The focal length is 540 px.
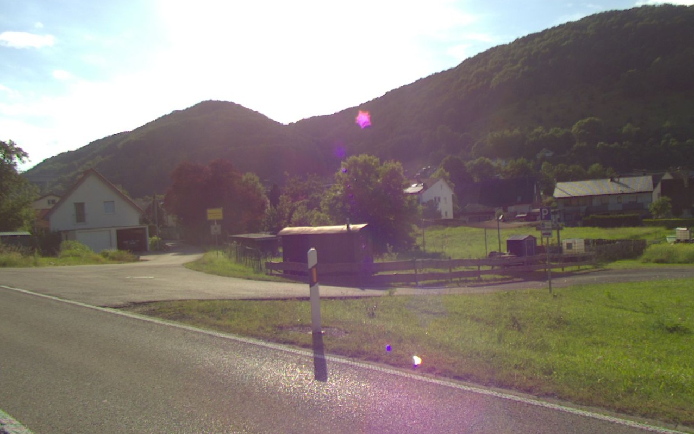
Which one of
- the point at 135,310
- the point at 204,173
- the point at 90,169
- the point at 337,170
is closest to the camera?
the point at 135,310

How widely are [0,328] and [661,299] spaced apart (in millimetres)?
15115

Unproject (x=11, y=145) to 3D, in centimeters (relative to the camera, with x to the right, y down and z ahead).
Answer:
(-2483, -514, 4032)

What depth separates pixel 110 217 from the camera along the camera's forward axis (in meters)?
56.5

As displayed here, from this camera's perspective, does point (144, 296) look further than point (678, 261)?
No

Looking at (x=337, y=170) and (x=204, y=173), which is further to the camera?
(x=204, y=173)

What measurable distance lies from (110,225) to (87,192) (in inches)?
154

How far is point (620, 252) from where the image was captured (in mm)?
40048

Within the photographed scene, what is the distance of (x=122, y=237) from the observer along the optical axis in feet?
175

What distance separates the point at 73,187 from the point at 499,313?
5360cm

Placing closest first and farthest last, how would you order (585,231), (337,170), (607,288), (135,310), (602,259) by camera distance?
(135,310)
(607,288)
(602,259)
(337,170)
(585,231)

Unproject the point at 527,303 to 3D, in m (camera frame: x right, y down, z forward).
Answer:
(4.33, 2.01, 12.91)

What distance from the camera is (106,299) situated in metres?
10.9

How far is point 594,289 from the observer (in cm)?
1784

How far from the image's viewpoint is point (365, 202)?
45219 mm

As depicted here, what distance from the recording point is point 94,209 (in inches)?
2201

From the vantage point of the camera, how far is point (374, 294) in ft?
49.3

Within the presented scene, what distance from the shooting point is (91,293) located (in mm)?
11986

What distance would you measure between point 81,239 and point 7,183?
8.11 meters

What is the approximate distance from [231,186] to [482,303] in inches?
2092

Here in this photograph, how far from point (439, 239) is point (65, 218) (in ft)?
139

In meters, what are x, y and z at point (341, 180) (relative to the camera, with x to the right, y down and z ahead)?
(-0.56, -3.26, 50.15)
